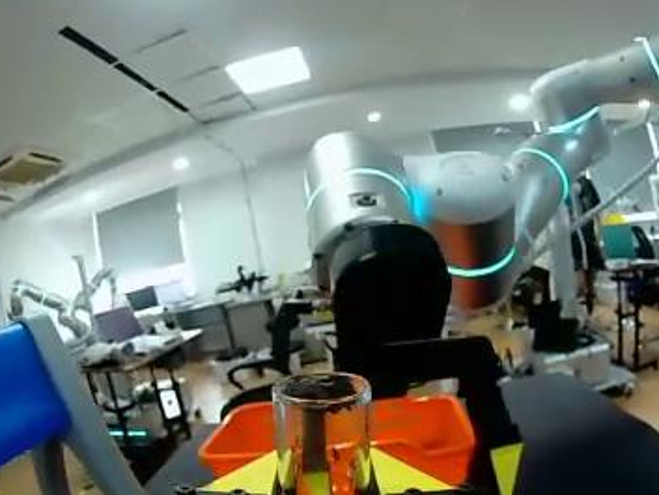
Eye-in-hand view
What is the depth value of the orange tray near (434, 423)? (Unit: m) roughly 0.46 m
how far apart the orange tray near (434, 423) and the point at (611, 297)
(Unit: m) roughly 4.47 m
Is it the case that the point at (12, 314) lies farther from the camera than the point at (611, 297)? no
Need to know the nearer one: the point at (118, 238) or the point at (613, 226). the point at (613, 226)
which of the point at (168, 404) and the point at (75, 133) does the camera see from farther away the point at (75, 133)
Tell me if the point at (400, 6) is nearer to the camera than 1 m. no
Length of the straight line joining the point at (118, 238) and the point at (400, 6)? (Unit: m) roughly 5.10 m
